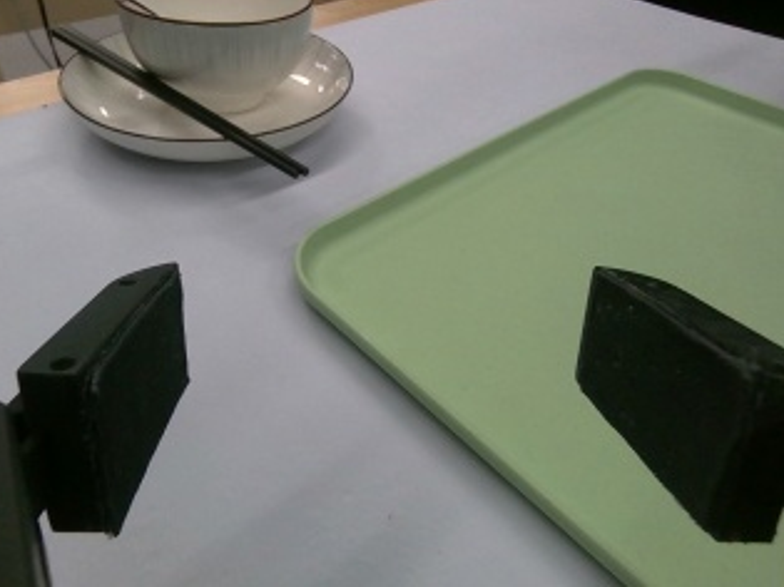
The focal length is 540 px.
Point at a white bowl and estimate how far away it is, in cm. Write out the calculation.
Location: (217, 41)
Edge pixels: (133, 50), (302, 50)
Size in the image = 302 - 133 = 169 px
Physical size ~ 9.8 cm
Depth = focal length * physical size / size in the image = 540 * 9.8 / 169 = 31.3 cm
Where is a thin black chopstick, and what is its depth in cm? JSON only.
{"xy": [70, 36], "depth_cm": 33.3}
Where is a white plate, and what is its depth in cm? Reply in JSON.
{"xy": [187, 140], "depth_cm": 28.1}
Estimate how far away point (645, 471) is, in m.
0.19
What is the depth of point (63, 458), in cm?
6.8
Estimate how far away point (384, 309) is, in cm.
23.6
